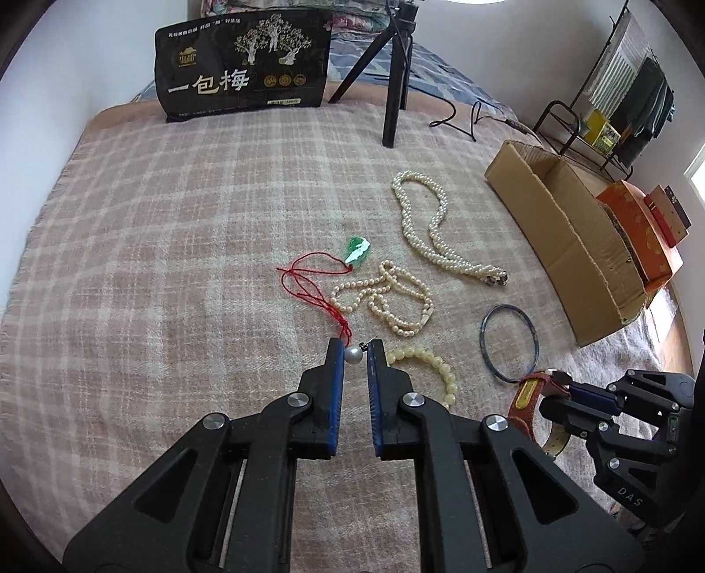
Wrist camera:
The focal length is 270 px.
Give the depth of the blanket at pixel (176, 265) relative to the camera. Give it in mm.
Roughly 172 millimetres.
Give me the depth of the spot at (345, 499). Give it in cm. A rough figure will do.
Roughly 12 centimetres.
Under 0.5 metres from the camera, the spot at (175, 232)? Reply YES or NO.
YES.
